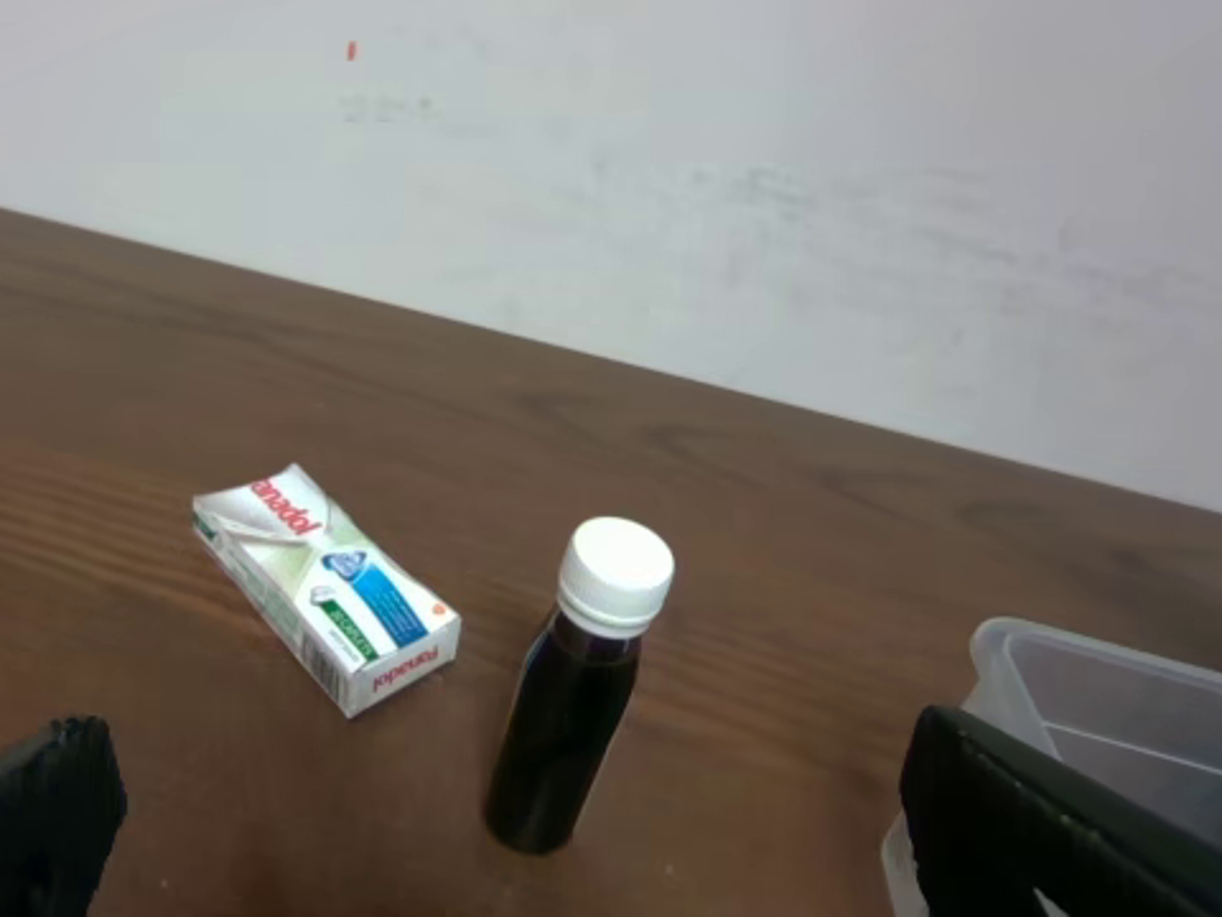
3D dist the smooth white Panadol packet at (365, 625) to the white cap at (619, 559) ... 11.2 cm
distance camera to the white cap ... 22.2 cm
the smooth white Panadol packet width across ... 4.8 cm
